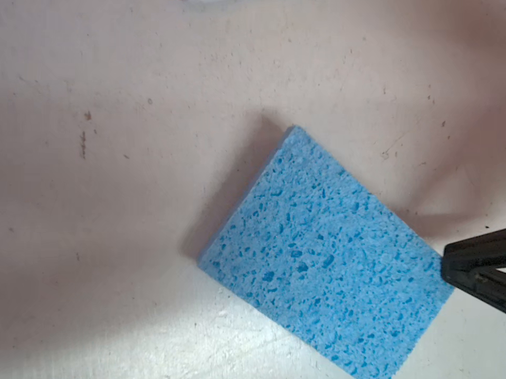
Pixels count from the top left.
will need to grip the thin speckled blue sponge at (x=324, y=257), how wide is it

75 millimetres

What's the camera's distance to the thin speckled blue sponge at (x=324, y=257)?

173 millimetres

